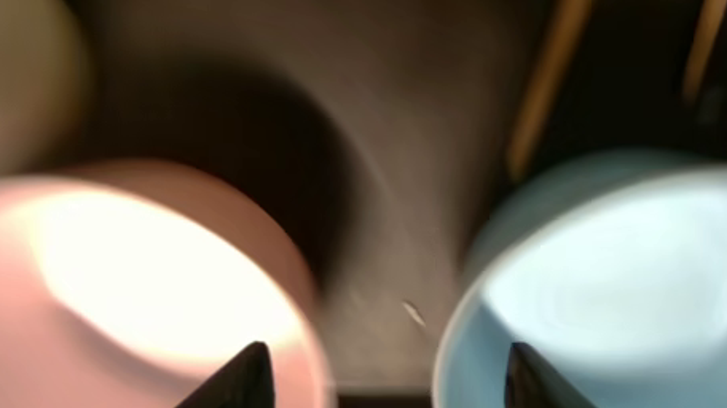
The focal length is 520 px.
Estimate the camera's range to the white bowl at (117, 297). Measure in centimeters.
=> approx. 18.7 cm
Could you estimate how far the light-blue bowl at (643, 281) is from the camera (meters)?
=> approx. 0.165 m
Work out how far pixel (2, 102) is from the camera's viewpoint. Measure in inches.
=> approx. 6.4 in
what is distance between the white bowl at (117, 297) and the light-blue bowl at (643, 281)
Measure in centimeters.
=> approx. 18.0 cm
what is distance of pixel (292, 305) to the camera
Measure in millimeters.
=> approx. 154 mm
